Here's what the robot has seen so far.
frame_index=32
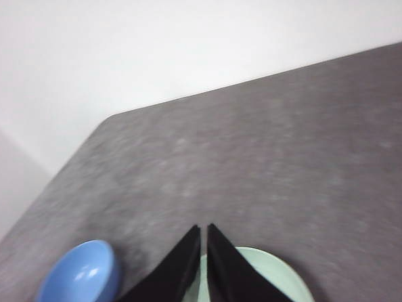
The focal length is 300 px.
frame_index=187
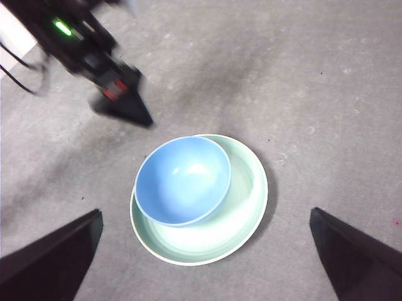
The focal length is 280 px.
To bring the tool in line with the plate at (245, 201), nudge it right.
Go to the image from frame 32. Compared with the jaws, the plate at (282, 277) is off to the right.
